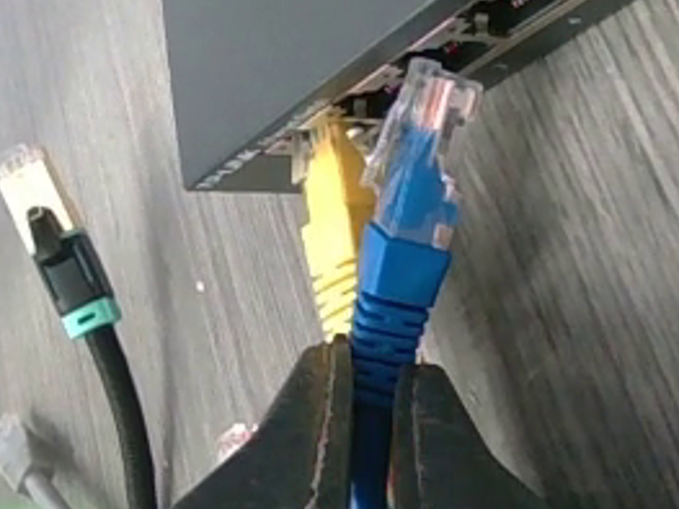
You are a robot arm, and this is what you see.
By my estimate, the point at (553, 344) is 0.142 metres from the camera.
From where the picture was taken, the point at (533, 246) is about 0.145 metres away.
Measured in 3D, the distance from the point at (533, 246) to the point at (34, 365) is 0.237 metres.
The distance from the camera to the point at (543, 223) is 0.144 metres.
